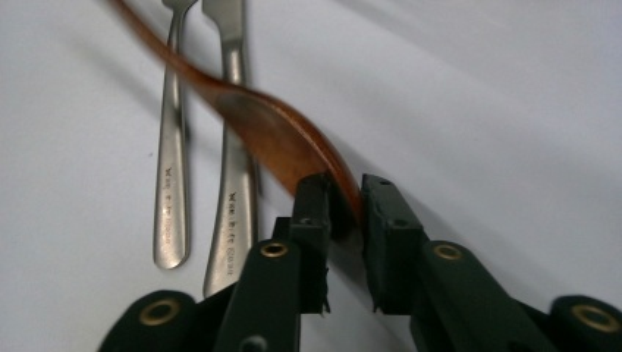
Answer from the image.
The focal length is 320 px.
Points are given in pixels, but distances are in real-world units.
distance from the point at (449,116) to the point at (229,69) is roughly 9.6 cm
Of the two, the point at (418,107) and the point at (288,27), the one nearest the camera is the point at (418,107).
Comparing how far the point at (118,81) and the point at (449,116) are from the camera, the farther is the point at (118,81).
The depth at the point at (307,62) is 14.2 cm.
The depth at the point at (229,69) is 14.3 cm.
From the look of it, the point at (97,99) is 14.8 cm from the camera.
